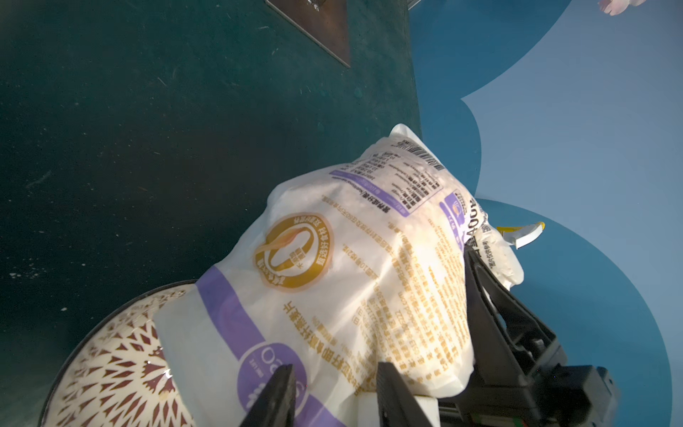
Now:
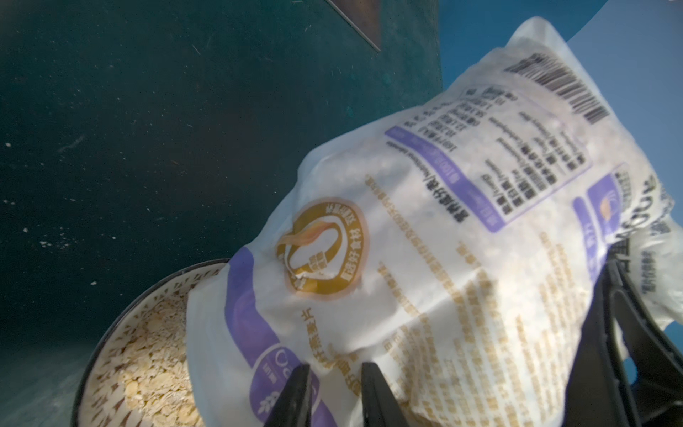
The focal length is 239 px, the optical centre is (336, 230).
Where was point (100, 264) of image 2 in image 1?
[70, 290]
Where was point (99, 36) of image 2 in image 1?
[64, 77]
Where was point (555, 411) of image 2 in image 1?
moved
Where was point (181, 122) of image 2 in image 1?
[148, 150]
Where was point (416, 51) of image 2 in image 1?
[387, 64]
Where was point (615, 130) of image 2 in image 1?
moved
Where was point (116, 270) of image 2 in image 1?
[87, 295]
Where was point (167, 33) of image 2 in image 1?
[131, 68]
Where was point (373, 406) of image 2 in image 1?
on the gripper
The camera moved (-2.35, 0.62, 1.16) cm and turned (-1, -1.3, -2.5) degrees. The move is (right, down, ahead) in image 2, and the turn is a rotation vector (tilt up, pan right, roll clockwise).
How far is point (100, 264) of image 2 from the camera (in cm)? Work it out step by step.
Match in image 1: (70, 290)
Lens distortion: small
Without the rotation = (70, 290) rotated by (1, 1.3, 2.5) degrees = (81, 273)
Parallax in x = 81 - 100 = -19 px
Pixels from centre = 81 - 336 = -255 px
Depth = (focal length × move right - pixels from centre × move ahead) / parallax = (239 × (-2.35) - (-255) × 1.16) / (-19) = (-561.65 - (-295.8)) / (-19) = -265.85 / (-19) = 14.0 cm
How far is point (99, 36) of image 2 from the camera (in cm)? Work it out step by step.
Match in image 1: (64, 77)
Lens distortion: small, but non-square pixels can throw off triangulation
Depth ≈ 13.5 cm
